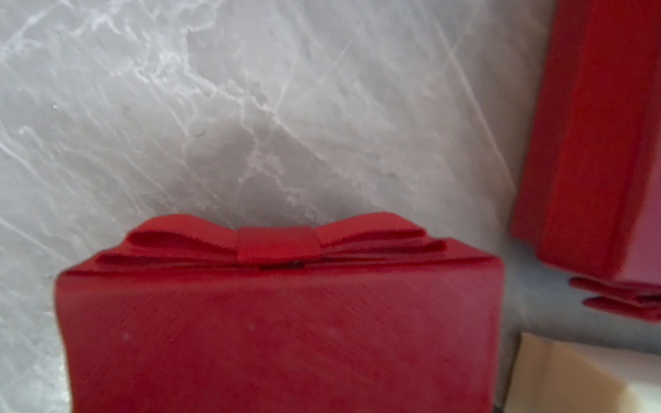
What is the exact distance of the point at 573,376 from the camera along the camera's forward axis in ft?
0.309

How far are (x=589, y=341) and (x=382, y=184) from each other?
0.085 metres

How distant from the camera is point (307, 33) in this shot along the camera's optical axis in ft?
0.313

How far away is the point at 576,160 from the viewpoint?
90 millimetres

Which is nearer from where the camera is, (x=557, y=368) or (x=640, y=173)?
(x=640, y=173)

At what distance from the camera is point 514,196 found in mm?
112

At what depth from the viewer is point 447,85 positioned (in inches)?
4.12

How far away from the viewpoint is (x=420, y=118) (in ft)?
0.341

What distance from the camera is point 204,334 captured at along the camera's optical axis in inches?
2.42

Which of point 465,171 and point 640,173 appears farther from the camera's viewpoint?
point 465,171

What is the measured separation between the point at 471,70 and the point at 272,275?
0.080 metres

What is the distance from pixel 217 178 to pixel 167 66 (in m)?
0.030

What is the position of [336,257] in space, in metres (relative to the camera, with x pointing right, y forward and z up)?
(0.001, 0.069, -0.009)

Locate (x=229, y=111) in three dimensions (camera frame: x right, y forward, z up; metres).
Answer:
(-0.028, 0.093, 0.024)

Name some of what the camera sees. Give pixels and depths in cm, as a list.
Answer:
- box [279, 373]: 6.5 cm

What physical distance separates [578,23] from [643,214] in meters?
0.048

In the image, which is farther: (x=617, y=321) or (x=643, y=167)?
(x=617, y=321)

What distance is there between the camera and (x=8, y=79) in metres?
0.082
